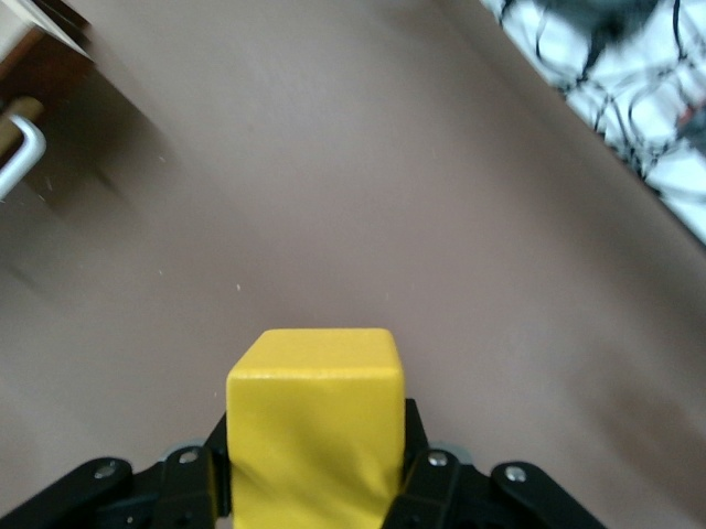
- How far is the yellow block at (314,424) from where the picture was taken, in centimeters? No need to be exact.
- Approximately 12 centimeters.
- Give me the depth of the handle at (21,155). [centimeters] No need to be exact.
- Approximately 39 centimeters.
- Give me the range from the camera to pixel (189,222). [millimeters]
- Approximately 547 millimeters.
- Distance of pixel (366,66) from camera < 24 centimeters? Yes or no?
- No.
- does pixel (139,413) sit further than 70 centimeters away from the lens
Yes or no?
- No.
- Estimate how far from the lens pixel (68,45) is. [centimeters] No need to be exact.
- Approximately 42 centimeters.
